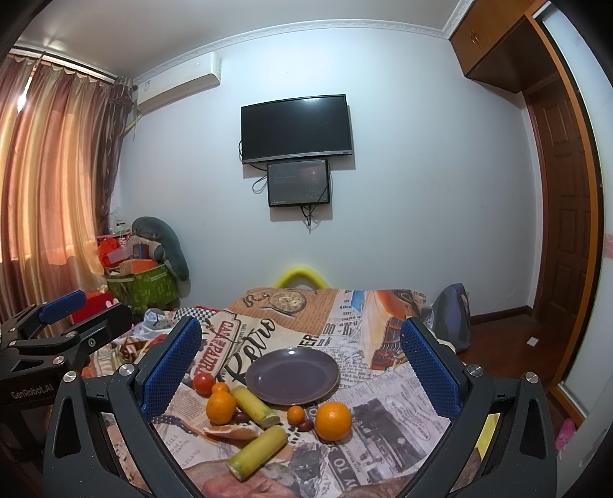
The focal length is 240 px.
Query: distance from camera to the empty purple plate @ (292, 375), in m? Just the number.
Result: 0.46
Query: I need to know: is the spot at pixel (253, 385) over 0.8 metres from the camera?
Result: No
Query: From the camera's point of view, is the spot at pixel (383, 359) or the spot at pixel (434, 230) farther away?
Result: spot at pixel (434, 230)
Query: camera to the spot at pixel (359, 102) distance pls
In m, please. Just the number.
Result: 1.36
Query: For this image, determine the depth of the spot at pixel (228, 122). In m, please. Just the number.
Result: 1.51
